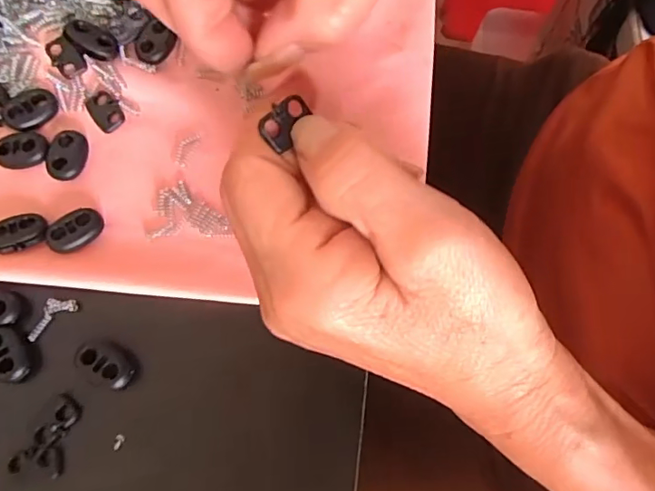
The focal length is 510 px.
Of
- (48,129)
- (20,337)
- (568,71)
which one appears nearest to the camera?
(20,337)

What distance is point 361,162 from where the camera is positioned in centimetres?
13.1

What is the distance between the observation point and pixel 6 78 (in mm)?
230

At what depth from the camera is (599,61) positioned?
0.411m

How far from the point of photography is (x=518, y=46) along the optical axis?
1073mm

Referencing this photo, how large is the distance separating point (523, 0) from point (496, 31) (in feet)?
0.251

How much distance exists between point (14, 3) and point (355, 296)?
0.211 m

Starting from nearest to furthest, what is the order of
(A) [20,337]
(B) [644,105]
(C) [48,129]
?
(A) [20,337], (C) [48,129], (B) [644,105]

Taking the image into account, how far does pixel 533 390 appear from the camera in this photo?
150mm

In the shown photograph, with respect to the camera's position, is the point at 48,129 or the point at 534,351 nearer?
the point at 534,351

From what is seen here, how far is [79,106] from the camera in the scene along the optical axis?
0.231 metres

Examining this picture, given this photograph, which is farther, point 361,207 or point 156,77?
point 156,77

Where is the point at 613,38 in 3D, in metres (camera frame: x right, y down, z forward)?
(0.354, -0.256, 0.609)

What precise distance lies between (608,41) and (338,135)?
62.4 centimetres

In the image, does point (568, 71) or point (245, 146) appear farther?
point (568, 71)

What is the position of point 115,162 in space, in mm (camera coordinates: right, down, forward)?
(-90, -35, 226)

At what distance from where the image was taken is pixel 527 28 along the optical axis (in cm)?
104.4

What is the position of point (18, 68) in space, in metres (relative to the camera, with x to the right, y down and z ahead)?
(-0.132, -0.076, 0.230)

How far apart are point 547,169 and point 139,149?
245mm

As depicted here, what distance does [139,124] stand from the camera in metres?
0.229

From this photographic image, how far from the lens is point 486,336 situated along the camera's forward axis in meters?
0.140

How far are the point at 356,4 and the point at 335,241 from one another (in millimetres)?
75
